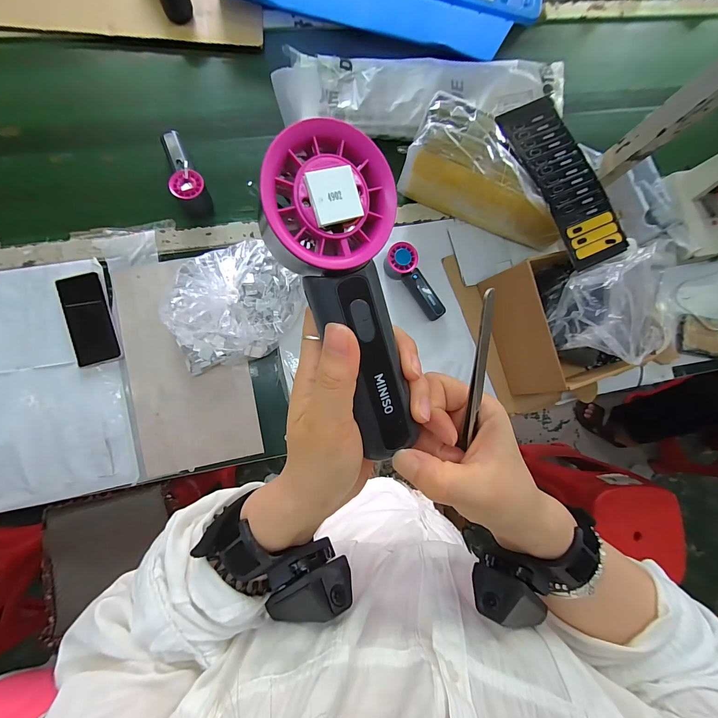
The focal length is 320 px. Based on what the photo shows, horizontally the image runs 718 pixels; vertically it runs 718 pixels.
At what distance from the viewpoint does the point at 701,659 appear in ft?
0.73

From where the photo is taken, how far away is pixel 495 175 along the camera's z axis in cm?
56.9

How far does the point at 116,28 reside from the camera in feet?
2.02

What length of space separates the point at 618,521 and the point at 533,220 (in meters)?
0.85

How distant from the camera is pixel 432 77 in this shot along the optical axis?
62.3cm

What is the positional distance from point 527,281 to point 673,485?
1566mm

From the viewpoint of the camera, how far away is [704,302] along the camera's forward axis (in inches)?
28.03

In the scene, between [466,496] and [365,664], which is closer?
[466,496]

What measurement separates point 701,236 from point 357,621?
0.96 meters

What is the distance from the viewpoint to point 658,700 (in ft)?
0.70

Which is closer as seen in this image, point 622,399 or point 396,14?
point 396,14

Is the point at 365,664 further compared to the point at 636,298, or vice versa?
the point at 636,298

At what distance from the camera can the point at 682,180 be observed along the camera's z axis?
680 millimetres

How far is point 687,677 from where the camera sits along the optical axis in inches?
8.41

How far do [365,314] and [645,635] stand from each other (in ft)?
1.01

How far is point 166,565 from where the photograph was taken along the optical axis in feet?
0.71

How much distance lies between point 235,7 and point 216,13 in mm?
42

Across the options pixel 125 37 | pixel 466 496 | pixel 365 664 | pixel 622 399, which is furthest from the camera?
pixel 622 399

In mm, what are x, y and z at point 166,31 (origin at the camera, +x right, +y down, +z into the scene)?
(-372, -636, 637)

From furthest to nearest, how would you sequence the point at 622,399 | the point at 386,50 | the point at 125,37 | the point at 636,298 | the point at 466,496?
the point at 622,399, the point at 386,50, the point at 125,37, the point at 636,298, the point at 466,496

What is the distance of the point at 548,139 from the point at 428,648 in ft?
2.41

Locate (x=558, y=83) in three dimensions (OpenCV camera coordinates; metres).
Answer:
(0.391, -0.537, 0.633)

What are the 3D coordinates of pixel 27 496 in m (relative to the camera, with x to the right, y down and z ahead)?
(-0.548, 0.228, 0.540)
